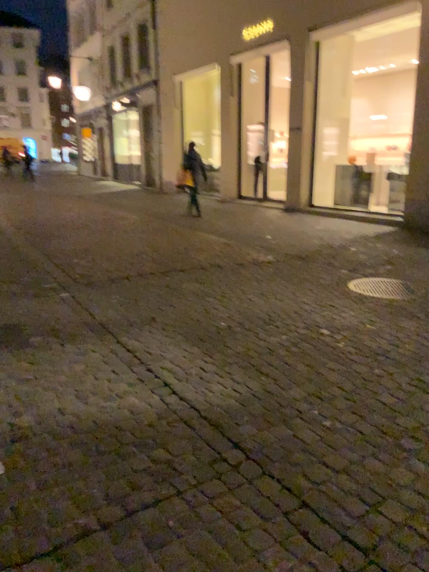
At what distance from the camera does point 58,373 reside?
2846 millimetres

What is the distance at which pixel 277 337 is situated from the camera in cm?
336

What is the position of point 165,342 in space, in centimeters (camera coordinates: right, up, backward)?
(-34, -43, -331)

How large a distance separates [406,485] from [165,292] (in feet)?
9.49

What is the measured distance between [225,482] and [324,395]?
88 centimetres

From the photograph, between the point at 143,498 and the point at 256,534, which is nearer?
the point at 256,534

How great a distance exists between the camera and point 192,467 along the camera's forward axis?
1.99m

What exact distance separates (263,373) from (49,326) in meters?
1.74

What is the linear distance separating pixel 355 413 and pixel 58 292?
9.83 ft

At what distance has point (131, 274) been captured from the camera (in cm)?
497

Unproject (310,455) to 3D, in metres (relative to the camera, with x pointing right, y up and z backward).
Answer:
(0.42, -0.76, -2.06)

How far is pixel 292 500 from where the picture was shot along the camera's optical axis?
5.91 ft

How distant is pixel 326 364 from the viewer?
2928 millimetres

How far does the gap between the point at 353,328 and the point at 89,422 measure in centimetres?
205

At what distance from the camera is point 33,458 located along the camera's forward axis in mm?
2025

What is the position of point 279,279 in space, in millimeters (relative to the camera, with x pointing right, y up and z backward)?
(674, 4, -4887)

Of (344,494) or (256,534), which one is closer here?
(256,534)

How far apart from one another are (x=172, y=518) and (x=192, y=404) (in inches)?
32.6

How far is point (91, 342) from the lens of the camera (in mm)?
3316

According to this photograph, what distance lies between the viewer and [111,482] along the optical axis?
188 cm
